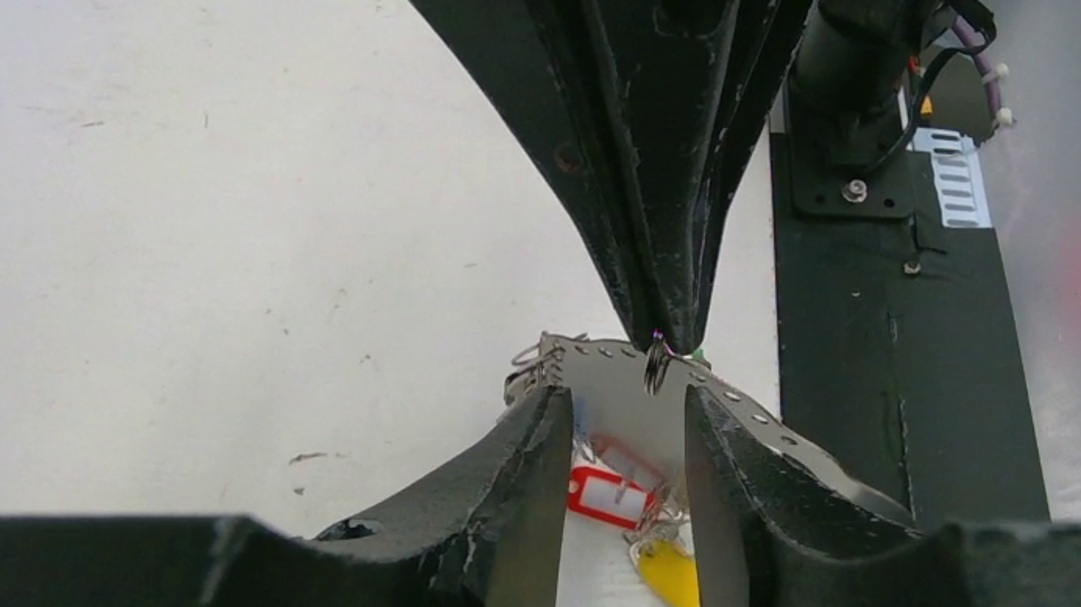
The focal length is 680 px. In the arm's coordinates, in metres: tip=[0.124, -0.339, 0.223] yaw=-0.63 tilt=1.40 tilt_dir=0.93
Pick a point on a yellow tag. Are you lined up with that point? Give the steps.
Yellow tag: pixel (666, 568)
Going straight down, the gripper lands at: (626, 402)
Gap right in the picture ~ 0.022 m
Gap up in the picture ~ -0.003 m
Picture right, in the arm's axes = (cos(yaw), sin(yaw)) = (cos(-0.63), sin(-0.63)) = (0.808, -0.589)
Picture up, in the arm's axes = (-sin(yaw), cos(yaw)) = (0.589, 0.808)
Move = gap right * picture right + gap up * picture up = 0.022 * (0.808, -0.589) + (-0.003) * (0.589, 0.808) = (0.016, -0.015) m
Target = tip + move = (0.124, -0.339) + (0.016, -0.015) = (0.140, -0.354) m
Length of the move = sqrt(0.016**2 + (-0.015)**2) = 0.022 m
Lined up (within 0.02 m)? 0.022 >= 0.02, so no
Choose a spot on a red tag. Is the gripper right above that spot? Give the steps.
Red tag: pixel (612, 506)
Going straight down, the gripper lands at: (626, 402)
Gap right in the picture ~ -0.004 m
Gap up in the picture ~ 0.024 m, after correcting for the viewing angle (in raw pixels, the point is below the landing spot)
Picture right, in the arm's axes = (cos(yaw), sin(yaw)) = (cos(-0.63), sin(-0.63)) = (0.808, -0.589)
Picture up, in the arm's axes = (-sin(yaw), cos(yaw)) = (0.589, 0.808)
Move = gap right * picture right + gap up * picture up = -0.004 * (0.808, -0.589) + 0.024 * (0.589, 0.808) = (0.011, 0.022) m
Target = tip + move = (0.124, -0.339) + (0.011, 0.022) = (0.135, -0.317) m
Length of the move = sqrt(0.011**2 + 0.022**2) = 0.025 m
Lined up (within 0.02 m)? 0.025 >= 0.02, so no
